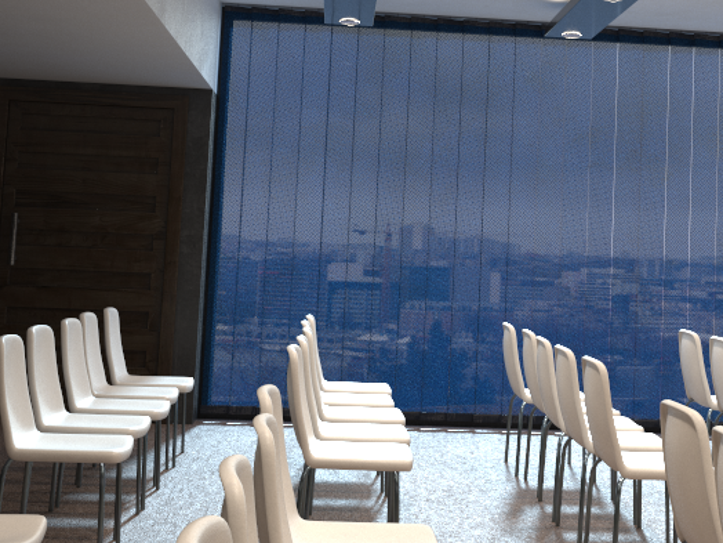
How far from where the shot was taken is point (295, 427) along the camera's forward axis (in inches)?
201

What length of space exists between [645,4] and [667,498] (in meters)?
4.12

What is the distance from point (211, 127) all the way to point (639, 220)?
336cm

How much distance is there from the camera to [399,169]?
30.5 feet

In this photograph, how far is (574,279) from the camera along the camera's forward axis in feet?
30.6

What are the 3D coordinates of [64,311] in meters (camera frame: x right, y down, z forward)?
(-2.16, 0.28, 9.07)

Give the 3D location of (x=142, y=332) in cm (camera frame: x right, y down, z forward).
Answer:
(-159, 43, 906)

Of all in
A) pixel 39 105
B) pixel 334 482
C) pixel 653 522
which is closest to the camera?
pixel 653 522

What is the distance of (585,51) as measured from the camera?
9313 millimetres

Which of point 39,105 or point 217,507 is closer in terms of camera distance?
point 217,507

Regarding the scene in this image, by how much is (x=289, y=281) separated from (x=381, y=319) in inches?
30.0

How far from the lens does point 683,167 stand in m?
9.35

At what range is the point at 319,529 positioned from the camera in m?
3.78

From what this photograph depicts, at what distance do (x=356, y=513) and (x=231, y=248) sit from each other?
3469 millimetres

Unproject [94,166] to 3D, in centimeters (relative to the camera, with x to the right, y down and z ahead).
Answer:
(-197, -78, 905)

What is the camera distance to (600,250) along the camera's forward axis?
9331 mm

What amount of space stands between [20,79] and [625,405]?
5.18 m

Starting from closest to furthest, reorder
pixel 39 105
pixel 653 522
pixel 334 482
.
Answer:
pixel 653 522
pixel 334 482
pixel 39 105

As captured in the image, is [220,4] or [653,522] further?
[220,4]

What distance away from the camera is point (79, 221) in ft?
29.6

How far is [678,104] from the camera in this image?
932cm

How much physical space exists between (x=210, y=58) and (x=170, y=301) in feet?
5.90

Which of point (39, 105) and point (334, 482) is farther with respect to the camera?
point (39, 105)
